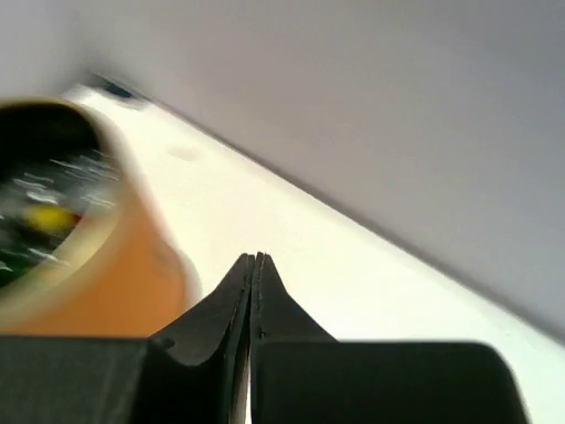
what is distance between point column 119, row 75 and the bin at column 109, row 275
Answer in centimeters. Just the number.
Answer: 57.3
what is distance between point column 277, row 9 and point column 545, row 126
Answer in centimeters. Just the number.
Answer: 27.5
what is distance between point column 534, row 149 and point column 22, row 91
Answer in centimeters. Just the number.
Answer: 78.0
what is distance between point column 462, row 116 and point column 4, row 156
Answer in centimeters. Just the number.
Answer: 45.1
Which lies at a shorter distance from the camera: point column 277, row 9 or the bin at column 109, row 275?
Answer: bin at column 109, row 275
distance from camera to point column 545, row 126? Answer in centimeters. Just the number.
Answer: 34.9
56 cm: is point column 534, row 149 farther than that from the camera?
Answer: no
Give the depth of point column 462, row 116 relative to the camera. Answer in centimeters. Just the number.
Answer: 39.4
